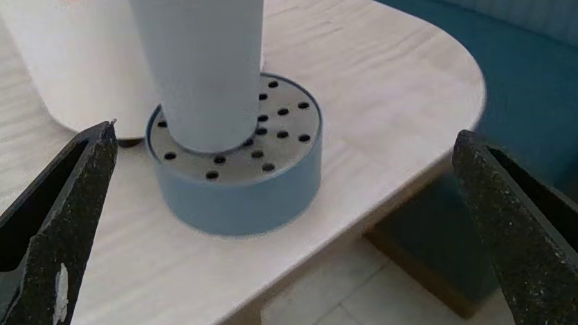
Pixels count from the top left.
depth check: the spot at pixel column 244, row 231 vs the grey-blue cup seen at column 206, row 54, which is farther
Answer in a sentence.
Ranking the spot at pixel column 244, row 231 and the grey-blue cup seen at column 206, row 54 by depth, the farther comes out as the spot at pixel column 244, row 231.
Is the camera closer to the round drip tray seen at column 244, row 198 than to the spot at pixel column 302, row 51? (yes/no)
yes
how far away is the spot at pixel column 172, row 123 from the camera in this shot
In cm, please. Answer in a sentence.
From the lens, the spot at pixel column 172, row 123 is about 27.7 cm away.
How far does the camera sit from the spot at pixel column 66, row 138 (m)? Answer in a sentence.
The z-distance from the camera to the spot at pixel column 66, row 138 is 0.370 m.
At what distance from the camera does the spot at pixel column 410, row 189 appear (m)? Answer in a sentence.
Seen from the camera, the spot at pixel column 410, row 189 lies at a depth of 0.341 m.
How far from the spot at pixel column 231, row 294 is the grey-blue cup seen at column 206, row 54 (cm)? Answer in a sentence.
The direct distance between the grey-blue cup seen at column 206, row 54 and the spot at pixel column 231, row 294 works out to 13.9 cm.
